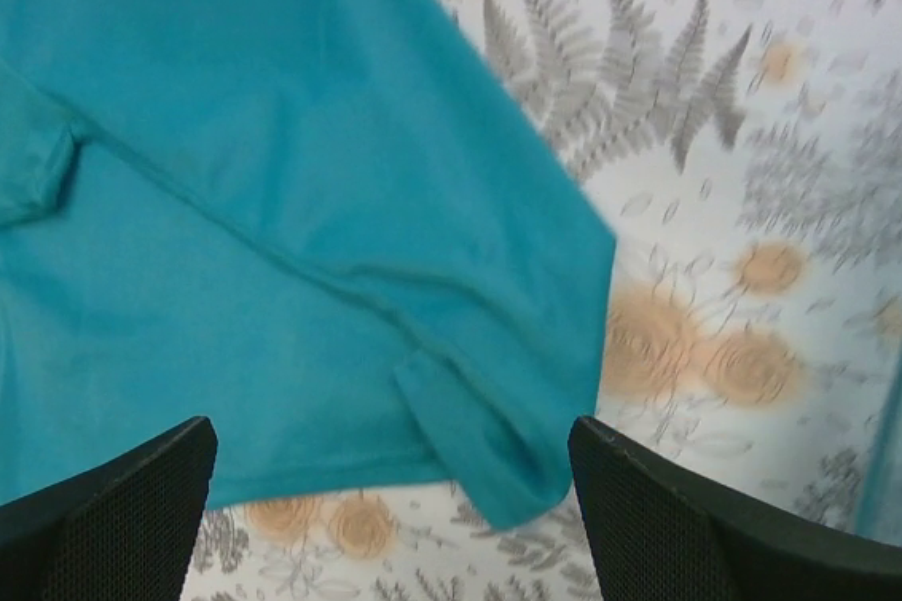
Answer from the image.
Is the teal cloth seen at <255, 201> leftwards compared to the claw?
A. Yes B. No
A.
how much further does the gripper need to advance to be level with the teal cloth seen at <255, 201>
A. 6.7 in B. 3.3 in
A.
